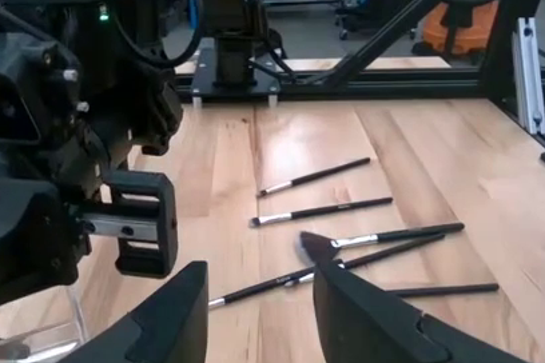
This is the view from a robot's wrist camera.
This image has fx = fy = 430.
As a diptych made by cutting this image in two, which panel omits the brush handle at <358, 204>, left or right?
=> left
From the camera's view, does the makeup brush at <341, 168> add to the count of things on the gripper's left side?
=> no
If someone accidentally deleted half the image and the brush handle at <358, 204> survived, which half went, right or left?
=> left
